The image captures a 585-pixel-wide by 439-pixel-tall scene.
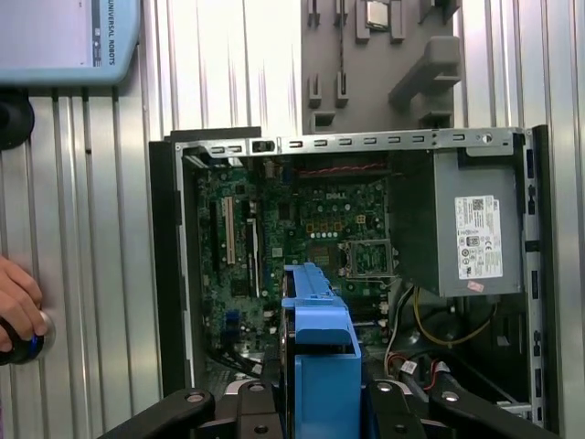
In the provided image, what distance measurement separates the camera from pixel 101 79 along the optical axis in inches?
17.80

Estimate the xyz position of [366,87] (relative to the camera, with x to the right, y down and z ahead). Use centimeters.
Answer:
(10.4, -18.4, 48.9)

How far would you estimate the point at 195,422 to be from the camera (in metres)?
0.100

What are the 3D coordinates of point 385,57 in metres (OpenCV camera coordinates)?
(0.129, -0.226, 0.489)

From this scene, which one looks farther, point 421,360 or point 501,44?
point 501,44

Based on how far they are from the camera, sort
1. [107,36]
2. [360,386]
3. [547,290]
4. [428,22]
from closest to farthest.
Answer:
[360,386] < [547,290] < [107,36] < [428,22]

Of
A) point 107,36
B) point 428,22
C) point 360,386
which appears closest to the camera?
point 360,386

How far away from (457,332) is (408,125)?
288 millimetres

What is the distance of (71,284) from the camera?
0.489 meters

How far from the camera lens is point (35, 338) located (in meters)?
0.459

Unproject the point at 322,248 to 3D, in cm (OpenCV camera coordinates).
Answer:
(4.2, 3.2, 47.7)

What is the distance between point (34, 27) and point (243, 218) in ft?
1.175

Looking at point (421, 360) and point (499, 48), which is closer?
point (421, 360)

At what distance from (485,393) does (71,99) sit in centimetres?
62.3

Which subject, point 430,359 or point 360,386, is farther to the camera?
point 430,359

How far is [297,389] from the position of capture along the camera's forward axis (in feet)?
0.379

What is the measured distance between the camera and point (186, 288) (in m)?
0.324

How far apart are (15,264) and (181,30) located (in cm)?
38.0

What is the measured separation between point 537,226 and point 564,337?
0.942ft

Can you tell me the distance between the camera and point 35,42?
455 millimetres

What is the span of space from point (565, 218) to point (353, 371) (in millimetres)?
539

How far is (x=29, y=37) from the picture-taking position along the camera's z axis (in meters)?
0.455

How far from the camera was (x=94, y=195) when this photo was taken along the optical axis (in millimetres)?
490
